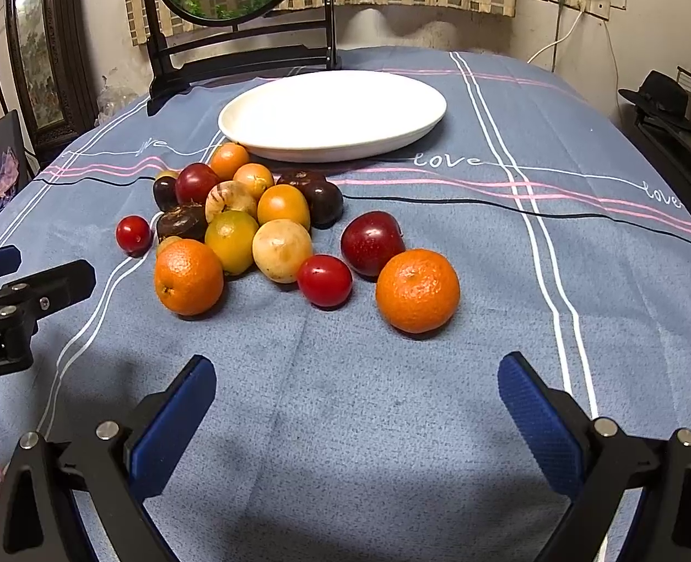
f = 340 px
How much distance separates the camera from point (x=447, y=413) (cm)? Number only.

14.6

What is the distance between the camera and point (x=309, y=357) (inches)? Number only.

6.8

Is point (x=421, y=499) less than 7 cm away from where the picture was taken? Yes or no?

no

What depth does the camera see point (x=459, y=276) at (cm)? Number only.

19.9

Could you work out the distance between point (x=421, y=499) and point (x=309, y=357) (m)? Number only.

0.091

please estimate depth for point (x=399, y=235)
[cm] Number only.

19.2

